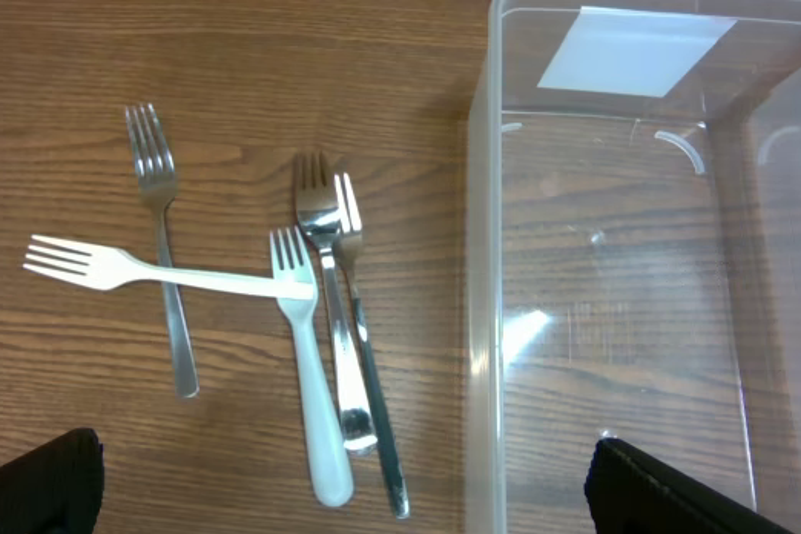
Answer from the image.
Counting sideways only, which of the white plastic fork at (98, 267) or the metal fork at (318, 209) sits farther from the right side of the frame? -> The white plastic fork
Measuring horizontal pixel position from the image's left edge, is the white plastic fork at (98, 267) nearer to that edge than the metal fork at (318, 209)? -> Yes
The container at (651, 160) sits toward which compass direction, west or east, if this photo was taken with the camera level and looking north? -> East
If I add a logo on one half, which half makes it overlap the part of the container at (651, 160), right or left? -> Right
